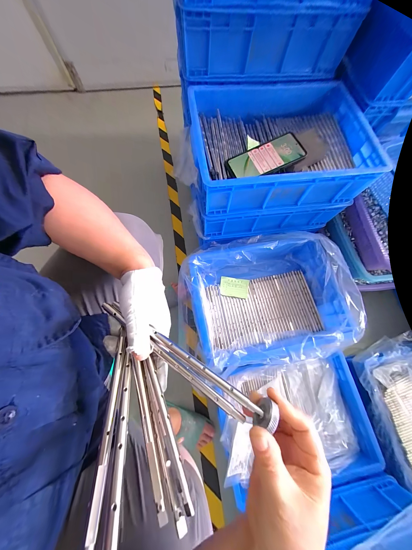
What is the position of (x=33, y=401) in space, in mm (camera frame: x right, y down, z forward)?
(-146, 107, 150)

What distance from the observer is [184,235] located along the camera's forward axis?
80.9 centimetres

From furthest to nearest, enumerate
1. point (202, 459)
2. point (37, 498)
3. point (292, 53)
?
point (202, 459)
point (292, 53)
point (37, 498)

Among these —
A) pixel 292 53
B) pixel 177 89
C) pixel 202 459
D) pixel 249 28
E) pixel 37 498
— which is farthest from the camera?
pixel 177 89

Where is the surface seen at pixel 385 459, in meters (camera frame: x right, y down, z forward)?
(0.481, 0.495, 0.477)

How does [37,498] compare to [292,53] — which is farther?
[292,53]

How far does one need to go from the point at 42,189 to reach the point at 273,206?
433mm

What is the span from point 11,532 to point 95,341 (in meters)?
0.242

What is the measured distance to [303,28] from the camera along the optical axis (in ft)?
1.270

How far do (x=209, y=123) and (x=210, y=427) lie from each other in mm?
877

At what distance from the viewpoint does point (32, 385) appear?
15.3 cm

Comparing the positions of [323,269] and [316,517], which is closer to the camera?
[316,517]

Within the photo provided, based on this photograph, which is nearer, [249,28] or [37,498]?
[37,498]

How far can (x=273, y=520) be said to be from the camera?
13.1 cm

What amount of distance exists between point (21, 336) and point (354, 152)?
27.56 inches

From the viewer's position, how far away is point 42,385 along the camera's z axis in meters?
0.162

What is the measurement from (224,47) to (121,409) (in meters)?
0.721

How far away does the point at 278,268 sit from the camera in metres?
0.602

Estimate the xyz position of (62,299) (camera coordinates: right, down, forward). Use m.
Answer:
(-0.169, 0.029, 0.210)

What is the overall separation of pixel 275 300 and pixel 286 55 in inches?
24.73

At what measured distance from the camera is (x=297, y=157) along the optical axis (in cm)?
37.5

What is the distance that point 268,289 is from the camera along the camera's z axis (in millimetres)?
598

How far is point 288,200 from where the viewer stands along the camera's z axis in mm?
432
